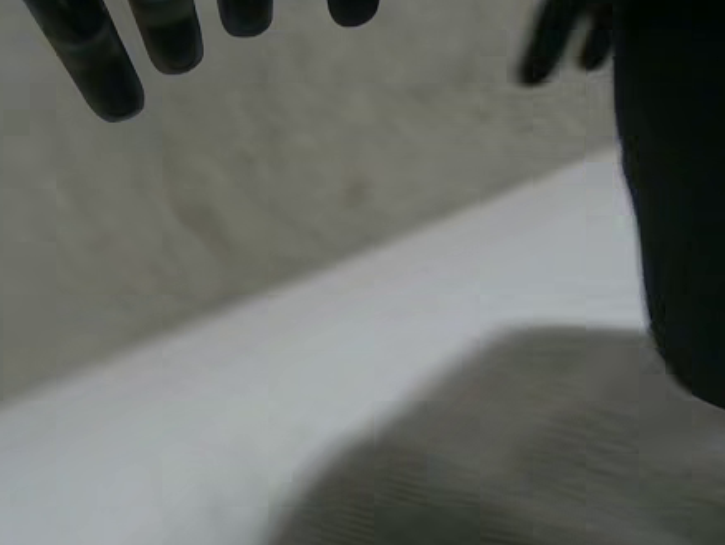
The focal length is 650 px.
[request] Order pixel (x=504, y=216) and pixel (x=477, y=270) by distance to the camera: which is closest? Answer in a sentence.
[reply] It's pixel (x=477, y=270).
[request] For this image, determine the depth of pixel (x=378, y=368). Tell me briefly.
[reply] Somewhere near 55 cm.
[request] How far back from the lens is pixel (x=179, y=299)? Answer in a sentence.
[reply] It's roughly 68 cm from the lens.
[request] Give me the depth of pixel (x=237, y=169). Tell me briefly.
[reply] 68 cm, roughly.
[request] What's the camera depth reading for pixel (x=348, y=338)? Answer in a sentence.
[reply] It's roughly 60 cm from the lens.
